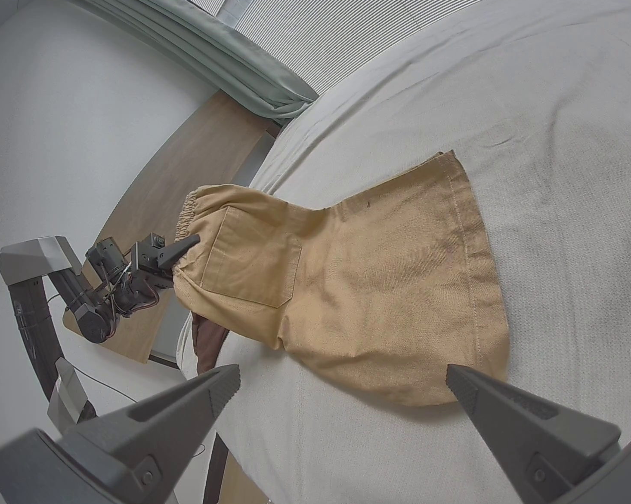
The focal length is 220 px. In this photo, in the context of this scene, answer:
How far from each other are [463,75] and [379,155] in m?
0.23

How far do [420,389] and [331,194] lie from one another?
1.155ft

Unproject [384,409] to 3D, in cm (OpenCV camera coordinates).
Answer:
(5.7, 13.6, 16.1)

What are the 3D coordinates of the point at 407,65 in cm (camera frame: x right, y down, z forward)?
(23.9, -52.3, 47.4)

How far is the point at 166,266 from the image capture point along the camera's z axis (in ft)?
0.96

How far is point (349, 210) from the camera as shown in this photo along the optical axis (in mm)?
324

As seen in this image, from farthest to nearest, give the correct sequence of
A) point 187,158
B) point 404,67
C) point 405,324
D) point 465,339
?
point 187,158, point 404,67, point 405,324, point 465,339

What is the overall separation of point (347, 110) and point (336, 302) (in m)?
0.56

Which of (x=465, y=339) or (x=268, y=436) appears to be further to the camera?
(x=268, y=436)

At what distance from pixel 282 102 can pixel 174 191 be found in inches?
30.77

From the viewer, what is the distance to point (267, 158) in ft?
3.77

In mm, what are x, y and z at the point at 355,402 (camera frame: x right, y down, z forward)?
(35, 144, 185)

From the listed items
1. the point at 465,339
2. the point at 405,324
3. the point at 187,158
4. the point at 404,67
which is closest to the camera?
the point at 465,339

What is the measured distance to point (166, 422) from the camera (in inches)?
1.80

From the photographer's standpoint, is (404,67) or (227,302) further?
(404,67)

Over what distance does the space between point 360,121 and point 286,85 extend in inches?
36.36

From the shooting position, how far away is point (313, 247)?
1.162 feet

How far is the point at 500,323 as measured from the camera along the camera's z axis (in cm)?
11.6

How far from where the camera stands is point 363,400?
0.18 m

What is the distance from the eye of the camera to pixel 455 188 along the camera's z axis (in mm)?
201

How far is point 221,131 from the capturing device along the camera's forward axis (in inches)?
44.29

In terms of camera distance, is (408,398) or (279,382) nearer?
(408,398)

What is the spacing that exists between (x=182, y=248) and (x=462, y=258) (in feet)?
1.10
